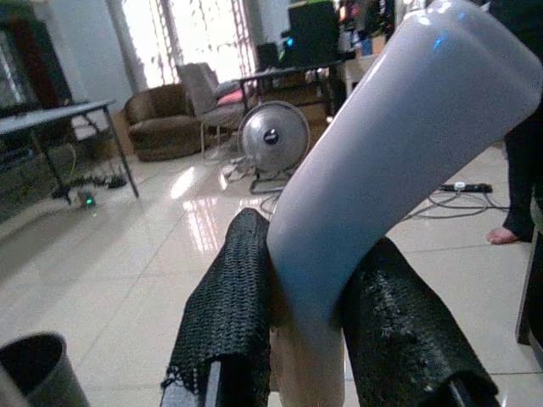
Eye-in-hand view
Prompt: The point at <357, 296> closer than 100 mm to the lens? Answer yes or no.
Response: yes

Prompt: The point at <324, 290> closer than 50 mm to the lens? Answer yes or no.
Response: no

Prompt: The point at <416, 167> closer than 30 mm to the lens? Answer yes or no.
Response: no

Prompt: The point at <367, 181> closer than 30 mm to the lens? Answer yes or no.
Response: no

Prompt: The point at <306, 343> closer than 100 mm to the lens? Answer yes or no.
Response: yes

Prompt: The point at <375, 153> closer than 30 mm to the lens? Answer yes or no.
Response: no

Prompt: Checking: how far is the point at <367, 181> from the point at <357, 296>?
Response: 23 mm

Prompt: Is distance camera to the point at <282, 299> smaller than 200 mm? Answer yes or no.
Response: yes

